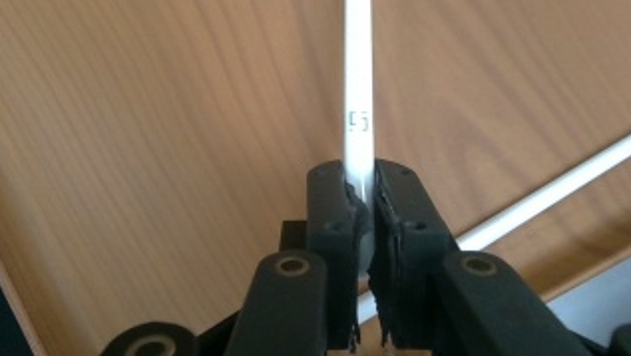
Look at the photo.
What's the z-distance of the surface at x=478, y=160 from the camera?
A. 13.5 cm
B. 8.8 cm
A

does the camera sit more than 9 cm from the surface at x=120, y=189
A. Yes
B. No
A

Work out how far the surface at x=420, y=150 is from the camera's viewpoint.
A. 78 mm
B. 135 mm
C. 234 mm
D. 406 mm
B

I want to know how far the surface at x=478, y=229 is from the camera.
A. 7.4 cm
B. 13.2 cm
B

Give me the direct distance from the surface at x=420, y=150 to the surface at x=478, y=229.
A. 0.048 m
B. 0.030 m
B

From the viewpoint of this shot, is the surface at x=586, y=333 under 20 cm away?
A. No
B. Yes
B

